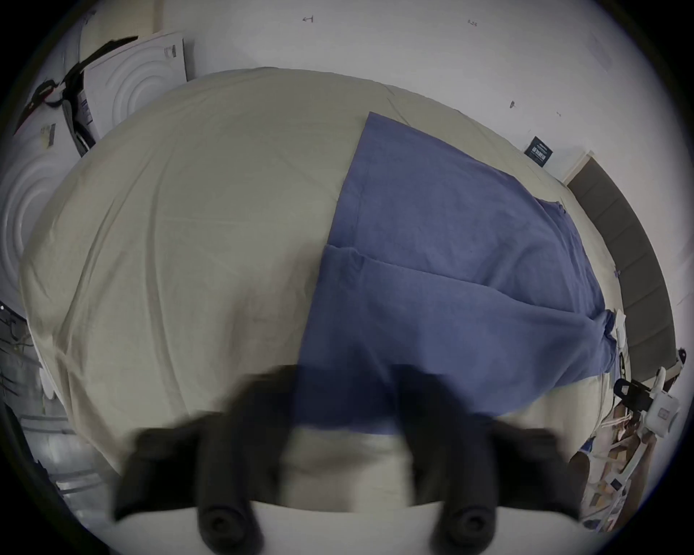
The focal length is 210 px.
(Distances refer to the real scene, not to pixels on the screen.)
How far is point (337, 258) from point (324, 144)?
163mm

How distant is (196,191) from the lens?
0.500 feet

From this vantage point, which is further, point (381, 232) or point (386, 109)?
point (386, 109)

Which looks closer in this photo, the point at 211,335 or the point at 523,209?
the point at 211,335

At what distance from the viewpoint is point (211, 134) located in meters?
0.20

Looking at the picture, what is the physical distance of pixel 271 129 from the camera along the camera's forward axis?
0.22m

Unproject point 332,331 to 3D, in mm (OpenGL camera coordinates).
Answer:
(-9, -33, -123)

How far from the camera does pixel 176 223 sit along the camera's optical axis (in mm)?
134

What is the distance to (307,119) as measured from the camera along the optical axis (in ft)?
0.80

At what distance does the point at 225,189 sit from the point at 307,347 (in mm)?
159

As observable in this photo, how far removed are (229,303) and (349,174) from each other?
0.16 meters

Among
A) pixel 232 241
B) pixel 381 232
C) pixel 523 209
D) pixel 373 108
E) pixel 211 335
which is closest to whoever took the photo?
pixel 211 335

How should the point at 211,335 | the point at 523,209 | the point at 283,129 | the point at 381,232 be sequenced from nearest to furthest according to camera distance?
the point at 211,335 → the point at 381,232 → the point at 283,129 → the point at 523,209

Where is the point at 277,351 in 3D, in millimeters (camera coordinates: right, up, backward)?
(-42, -44, -113)

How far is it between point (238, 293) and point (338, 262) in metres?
0.07

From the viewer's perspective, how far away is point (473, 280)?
0.535 feet

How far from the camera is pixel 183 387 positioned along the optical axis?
0.292ft

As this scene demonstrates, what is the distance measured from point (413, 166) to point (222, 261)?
234 millimetres

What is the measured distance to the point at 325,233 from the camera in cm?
15.5

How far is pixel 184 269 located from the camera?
121mm

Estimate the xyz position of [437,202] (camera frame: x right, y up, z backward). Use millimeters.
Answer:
(97, 82, -199)

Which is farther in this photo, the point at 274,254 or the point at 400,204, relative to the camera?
the point at 400,204

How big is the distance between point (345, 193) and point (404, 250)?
74mm
